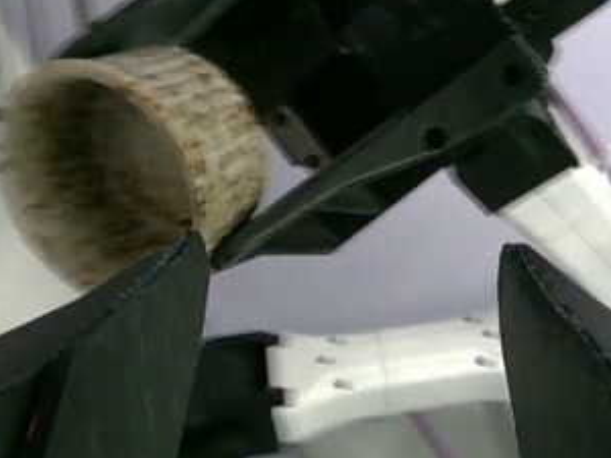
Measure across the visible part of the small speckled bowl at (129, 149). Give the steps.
True span ≈ 7.1 cm
Edge pixels: (5, 195), (253, 115)
Span in the image = √((253 - 5)² + (195 - 115)²) = 261 px
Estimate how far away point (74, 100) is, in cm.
22.7
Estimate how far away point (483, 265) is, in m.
0.890
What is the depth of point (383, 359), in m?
0.554
